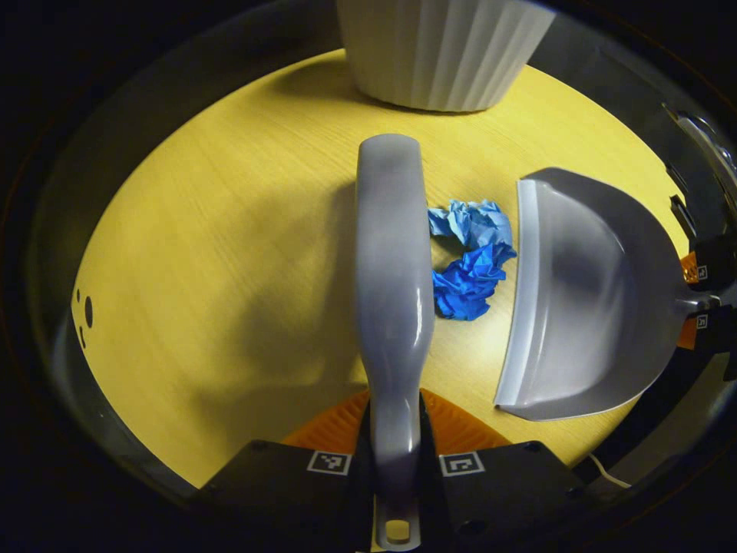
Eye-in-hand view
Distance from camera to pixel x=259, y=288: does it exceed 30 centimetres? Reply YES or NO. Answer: NO
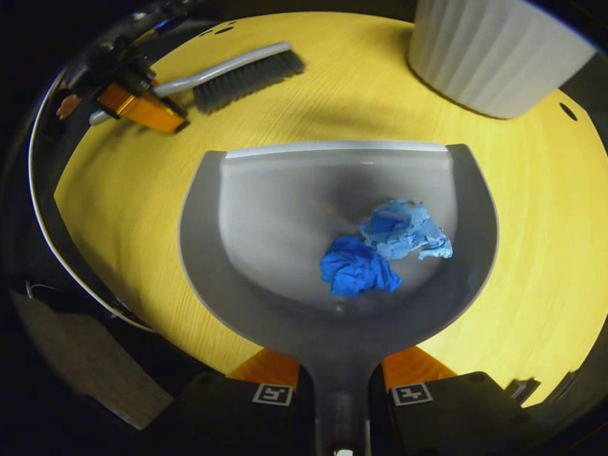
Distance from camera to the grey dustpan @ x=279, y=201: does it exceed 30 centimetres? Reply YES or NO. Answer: NO
